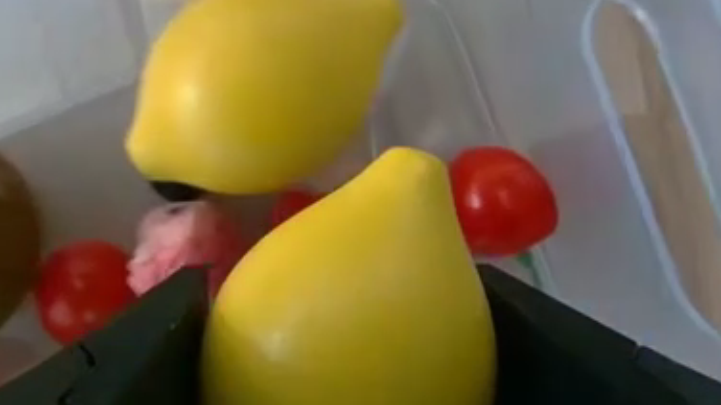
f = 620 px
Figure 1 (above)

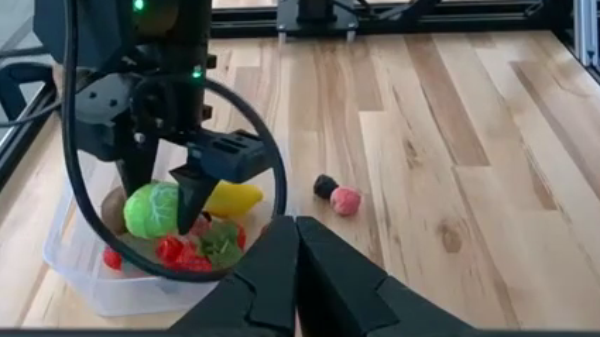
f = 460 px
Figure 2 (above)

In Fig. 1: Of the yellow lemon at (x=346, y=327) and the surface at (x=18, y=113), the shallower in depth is the yellow lemon at (x=346, y=327).
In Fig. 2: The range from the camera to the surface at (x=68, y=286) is 0.39 m.
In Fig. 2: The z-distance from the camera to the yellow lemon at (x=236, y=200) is 0.43 m.
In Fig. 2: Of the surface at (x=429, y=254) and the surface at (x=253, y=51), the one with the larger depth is the surface at (x=253, y=51).
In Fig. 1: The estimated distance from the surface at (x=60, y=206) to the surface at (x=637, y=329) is 0.14 m.
